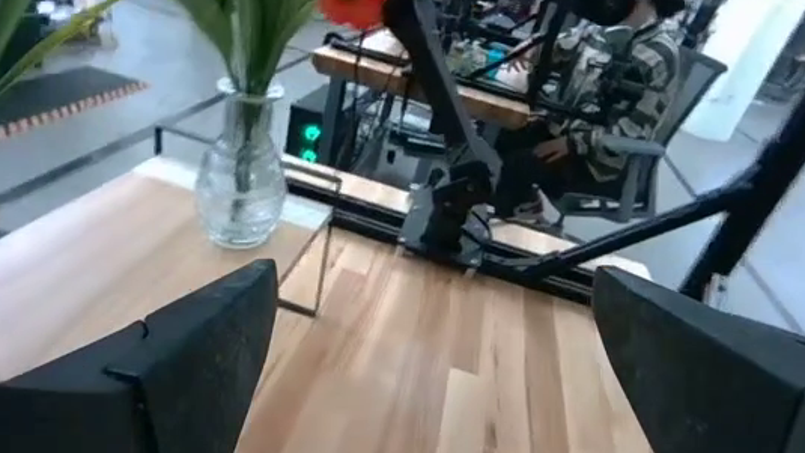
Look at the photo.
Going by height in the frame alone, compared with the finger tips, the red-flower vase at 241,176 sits higher.
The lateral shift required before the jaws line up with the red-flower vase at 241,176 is 13.6 cm left.
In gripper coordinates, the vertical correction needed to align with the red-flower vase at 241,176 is 5.6 cm down.
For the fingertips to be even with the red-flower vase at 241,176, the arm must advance 27.4 cm.
